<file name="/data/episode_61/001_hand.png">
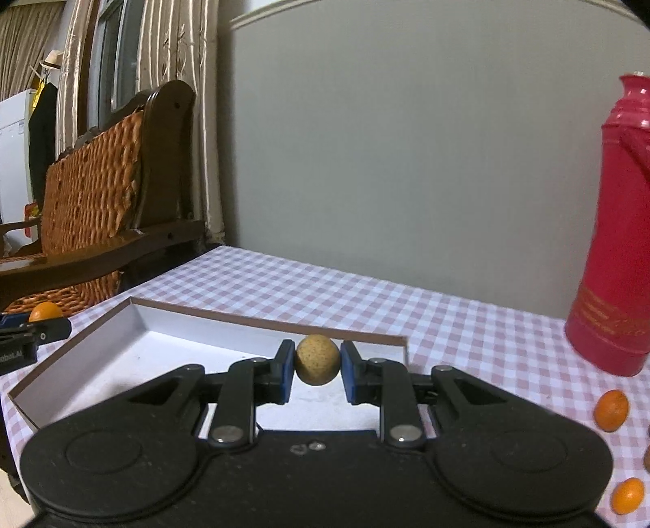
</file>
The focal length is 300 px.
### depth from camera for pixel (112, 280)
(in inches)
23.0 inches

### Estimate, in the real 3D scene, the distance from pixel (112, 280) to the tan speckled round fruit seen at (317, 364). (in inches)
25.8 inches

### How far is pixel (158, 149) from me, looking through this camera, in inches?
21.9 inches

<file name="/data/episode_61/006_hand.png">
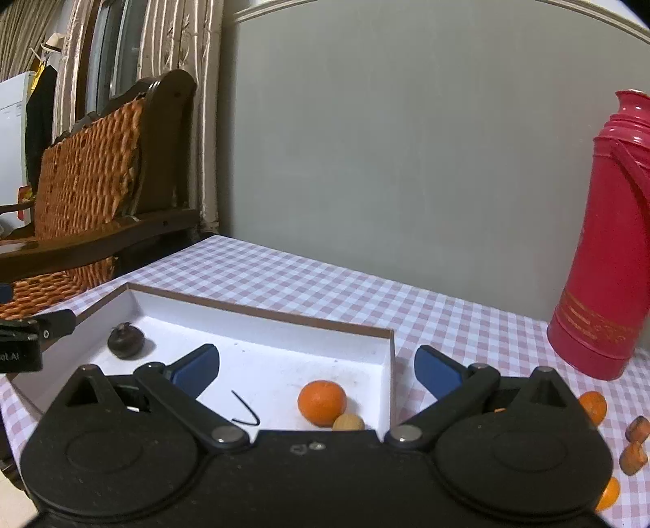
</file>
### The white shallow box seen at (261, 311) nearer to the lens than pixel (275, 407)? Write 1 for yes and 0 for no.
0

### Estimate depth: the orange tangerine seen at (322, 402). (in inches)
8.7 inches

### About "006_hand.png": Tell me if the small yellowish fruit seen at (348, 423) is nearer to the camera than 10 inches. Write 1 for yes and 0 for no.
1

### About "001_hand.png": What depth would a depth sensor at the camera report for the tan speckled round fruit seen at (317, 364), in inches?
5.0 inches

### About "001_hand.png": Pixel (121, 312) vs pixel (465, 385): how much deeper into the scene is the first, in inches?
9.4 inches

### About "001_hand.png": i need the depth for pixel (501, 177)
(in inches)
14.9 inches

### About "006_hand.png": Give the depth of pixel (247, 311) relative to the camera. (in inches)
12.4 inches

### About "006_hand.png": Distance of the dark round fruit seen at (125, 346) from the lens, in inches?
10.6 inches

